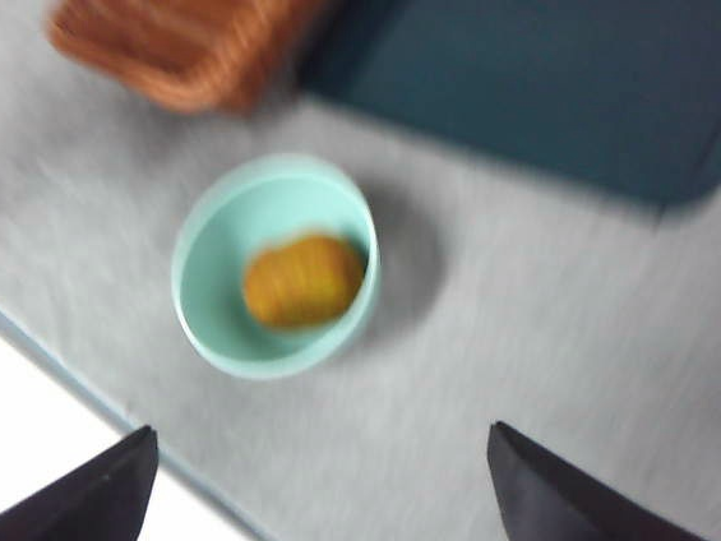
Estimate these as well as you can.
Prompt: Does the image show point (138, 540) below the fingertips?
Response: Yes

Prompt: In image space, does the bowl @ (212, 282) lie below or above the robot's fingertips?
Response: Above

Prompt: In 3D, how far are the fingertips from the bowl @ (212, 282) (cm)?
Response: Approx. 22.6 centimetres

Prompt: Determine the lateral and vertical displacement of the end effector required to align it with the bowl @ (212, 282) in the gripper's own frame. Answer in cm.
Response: 6.5 centimetres left, 3.7 centimetres down

